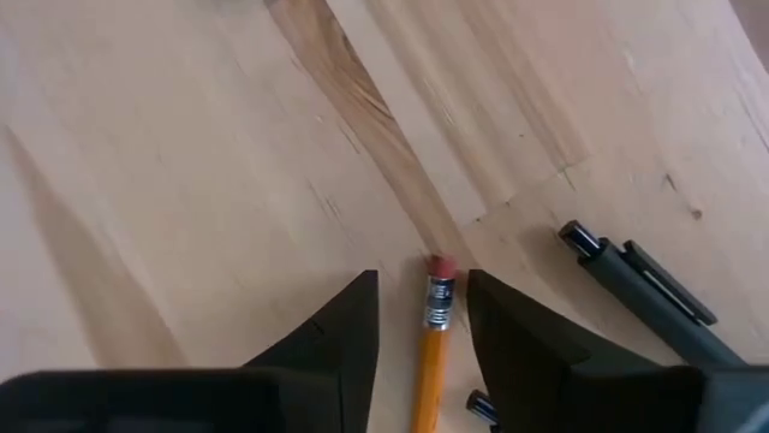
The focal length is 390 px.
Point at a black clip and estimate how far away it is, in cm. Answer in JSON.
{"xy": [637, 257], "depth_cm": 9.6}
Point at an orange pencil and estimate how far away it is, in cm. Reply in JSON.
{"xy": [441, 265], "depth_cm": 10.5}
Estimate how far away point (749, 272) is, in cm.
9.9
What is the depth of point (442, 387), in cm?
10.9
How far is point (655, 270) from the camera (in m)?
0.10
